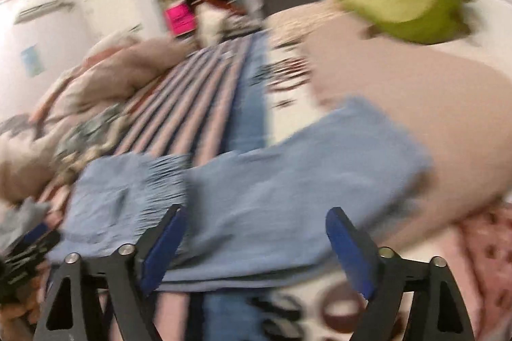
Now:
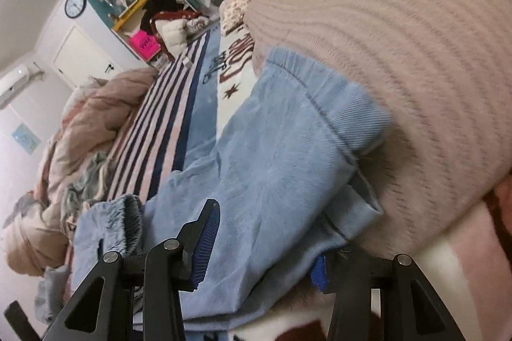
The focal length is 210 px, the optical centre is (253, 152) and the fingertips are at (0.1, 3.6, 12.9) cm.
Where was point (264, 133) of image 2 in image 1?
[338, 149]
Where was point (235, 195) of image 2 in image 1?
[300, 185]
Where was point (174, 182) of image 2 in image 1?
[238, 160]
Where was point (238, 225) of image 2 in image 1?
[301, 207]
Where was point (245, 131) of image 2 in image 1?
[318, 142]
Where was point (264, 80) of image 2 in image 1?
[348, 113]
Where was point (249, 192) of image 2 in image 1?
[315, 186]
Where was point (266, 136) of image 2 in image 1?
[339, 152]
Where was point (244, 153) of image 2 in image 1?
[314, 157]
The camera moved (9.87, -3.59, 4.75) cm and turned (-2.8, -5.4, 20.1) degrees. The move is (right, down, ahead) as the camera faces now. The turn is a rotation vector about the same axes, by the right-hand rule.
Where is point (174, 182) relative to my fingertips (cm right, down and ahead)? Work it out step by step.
Match in image 1: (238, 160)
Lens distortion: small
Without the rotation = (238, 160) rotated by (2.8, 5.4, -20.1) degrees = (259, 151)
Shift in x = 259 - 174 = 85 px
Pixels from centre = 259 - 253 = 6 px
Depth = (focal length · move right - pixels from centre · move ahead) / shift = (210 · 9.87 - 6 · 4.75) / 85 = (2072.7 - 28.5) / 85 = 2044.2 / 85 = 24.0 cm
Right of the camera ≈ -9.5 cm
Down from the camera ≈ 3.6 cm
From the fingertips = (right, down, depth) - fingertips = (-9.5, 3.6, 24.0) - (0.1, 3.6, 12.9) = (-9.6, 0.0, 11.1) cm
Between the fingers? no
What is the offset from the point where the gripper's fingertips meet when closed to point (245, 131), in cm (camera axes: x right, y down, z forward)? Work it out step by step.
Match in image 1: (318, 142)
Lens distortion: small
Without the rotation = (318, 142) rotated by (2.8, 5.4, -20.1) degrees = (331, 105)
Shift in x = 331 - 245 = 86 px
Pixels from centre = 331 - 253 = 78 px
Depth = (focal length · move right - pixels from centre · move ahead) / shift = (210 · 9.87 - 78 · 4.75) / 86 = (2072.7 - 370.5) / 86 = 1702.2 / 86 = 19.8 cm
Right of the camera = (x - centre x) · depth / focal length = (245 - 253) · 19.8 / 210 = -0.8 cm
Down from the camera = (y - centre y) · depth / focal length = (131 - 152) · 19.8 / 210 = -2.0 cm
From the fingertips = (right, down, depth) - fingertips = (-0.8, -2.0, 19.8) - (0.1, 3.6, 12.9) = (-0.9, -5.6, 6.9) cm
Between the fingers? no
